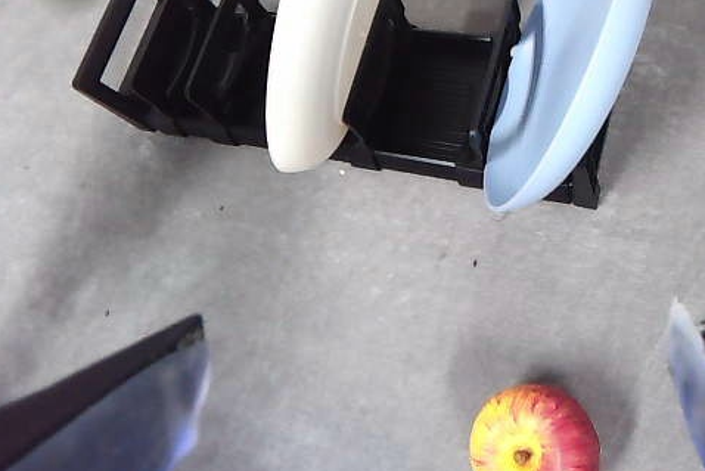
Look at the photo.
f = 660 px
Tell me the sideways offset of the apple near <533, 423> relative to the end effector. -> 1.2 cm to the right
